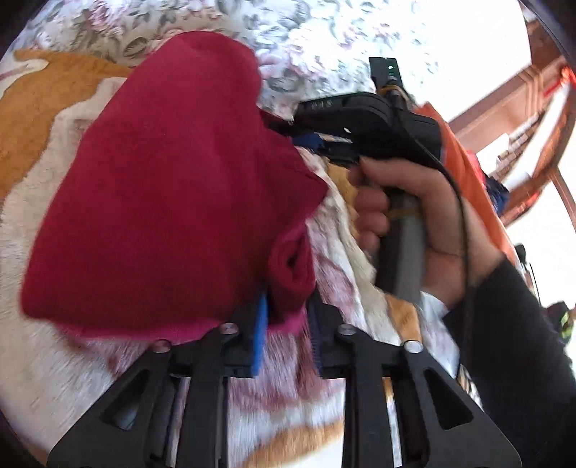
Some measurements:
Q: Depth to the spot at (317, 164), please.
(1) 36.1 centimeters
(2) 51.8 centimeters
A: 1
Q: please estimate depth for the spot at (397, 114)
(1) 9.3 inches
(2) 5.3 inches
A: 2
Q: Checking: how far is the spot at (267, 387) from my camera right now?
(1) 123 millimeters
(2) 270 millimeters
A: 1
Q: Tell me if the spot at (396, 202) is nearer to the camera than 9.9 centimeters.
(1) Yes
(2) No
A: 2
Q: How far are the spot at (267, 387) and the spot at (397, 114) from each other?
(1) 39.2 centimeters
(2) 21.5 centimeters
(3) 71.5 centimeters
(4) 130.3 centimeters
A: 2
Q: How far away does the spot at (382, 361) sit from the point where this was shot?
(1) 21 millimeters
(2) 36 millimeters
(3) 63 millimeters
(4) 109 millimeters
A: 3
